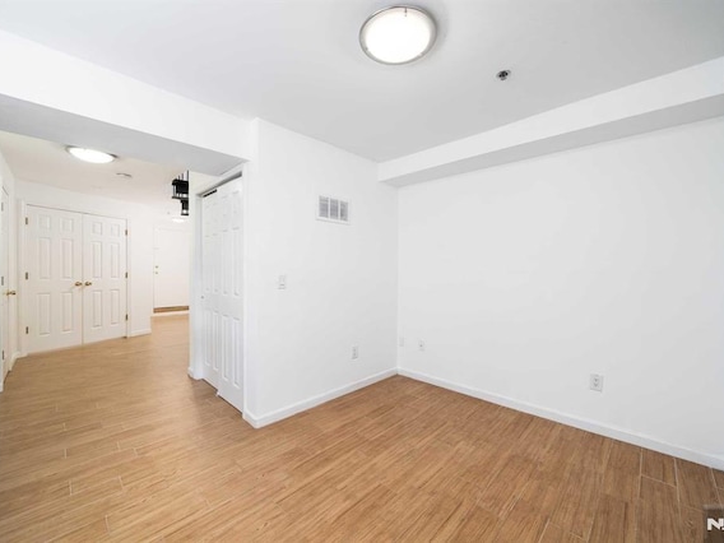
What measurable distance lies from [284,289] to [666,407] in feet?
10.00

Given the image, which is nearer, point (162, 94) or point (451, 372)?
point (162, 94)

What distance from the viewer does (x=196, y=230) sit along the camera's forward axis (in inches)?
139

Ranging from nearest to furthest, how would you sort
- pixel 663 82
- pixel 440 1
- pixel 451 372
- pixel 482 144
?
pixel 440 1
pixel 663 82
pixel 482 144
pixel 451 372

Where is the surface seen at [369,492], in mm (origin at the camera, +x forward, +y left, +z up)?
(1749, -48, -1302)

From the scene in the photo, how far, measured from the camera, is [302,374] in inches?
111

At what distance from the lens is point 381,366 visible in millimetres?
3566

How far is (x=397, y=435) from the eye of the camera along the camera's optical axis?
2350 millimetres

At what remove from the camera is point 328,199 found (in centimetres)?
301

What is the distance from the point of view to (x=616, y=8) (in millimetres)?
1337

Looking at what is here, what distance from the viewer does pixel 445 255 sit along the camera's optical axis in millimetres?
3290

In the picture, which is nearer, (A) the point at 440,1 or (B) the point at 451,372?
(A) the point at 440,1

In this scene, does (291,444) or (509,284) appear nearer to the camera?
(291,444)

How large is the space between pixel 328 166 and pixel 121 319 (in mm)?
5282

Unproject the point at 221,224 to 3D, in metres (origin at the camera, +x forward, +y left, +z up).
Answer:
(3.06, 1.40, 0.47)

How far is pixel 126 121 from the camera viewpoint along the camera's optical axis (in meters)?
1.99

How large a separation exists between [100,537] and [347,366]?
2.03 meters

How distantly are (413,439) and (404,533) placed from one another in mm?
855

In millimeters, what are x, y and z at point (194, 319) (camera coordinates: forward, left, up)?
(3613, 1962, -564)

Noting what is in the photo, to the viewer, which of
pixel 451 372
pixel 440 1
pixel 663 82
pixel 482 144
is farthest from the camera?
pixel 451 372

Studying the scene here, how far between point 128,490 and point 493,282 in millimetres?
3128

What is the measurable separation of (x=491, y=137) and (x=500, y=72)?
0.78 metres

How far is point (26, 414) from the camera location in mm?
2762
